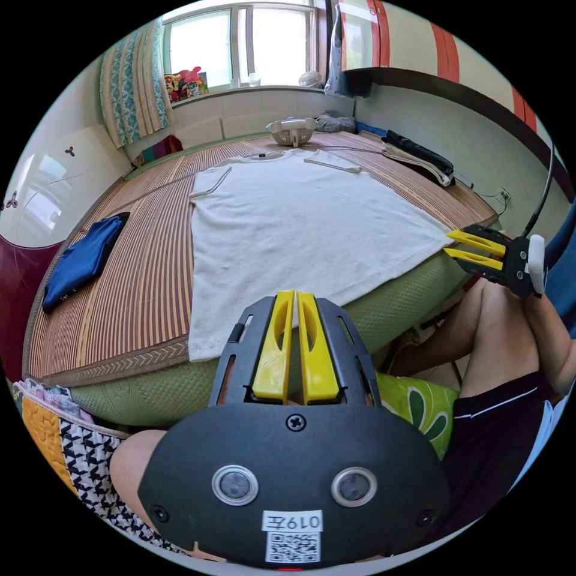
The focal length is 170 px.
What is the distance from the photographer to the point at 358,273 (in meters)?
0.306

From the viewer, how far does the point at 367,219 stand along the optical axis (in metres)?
0.397

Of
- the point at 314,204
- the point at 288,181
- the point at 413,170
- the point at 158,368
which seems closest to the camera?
the point at 158,368

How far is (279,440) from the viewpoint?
1.65 inches

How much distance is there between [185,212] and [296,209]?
1.095 ft

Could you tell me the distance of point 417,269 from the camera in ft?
1.052

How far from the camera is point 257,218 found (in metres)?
0.375

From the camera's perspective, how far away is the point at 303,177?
512mm

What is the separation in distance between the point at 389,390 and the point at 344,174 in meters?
0.732

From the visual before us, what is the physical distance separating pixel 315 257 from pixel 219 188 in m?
0.418

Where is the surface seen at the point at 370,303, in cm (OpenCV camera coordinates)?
(14.6, 1.9, 29.1)

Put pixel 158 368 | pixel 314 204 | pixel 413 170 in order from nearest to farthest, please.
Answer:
pixel 158 368, pixel 314 204, pixel 413 170

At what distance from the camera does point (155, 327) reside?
0.797 feet

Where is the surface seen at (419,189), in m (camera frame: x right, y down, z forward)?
(0.573, -0.460, 0.538)

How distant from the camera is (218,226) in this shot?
0.356 m

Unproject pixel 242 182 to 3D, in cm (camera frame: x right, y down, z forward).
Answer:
(-16.4, -37.1, 48.4)

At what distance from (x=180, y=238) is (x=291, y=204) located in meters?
0.299

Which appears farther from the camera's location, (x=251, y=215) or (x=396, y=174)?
(x=396, y=174)

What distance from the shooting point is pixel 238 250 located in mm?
322

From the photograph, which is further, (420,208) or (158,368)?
(420,208)

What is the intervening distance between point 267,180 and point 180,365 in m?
0.573

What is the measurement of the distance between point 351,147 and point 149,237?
132.9cm

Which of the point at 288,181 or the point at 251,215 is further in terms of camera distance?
the point at 288,181
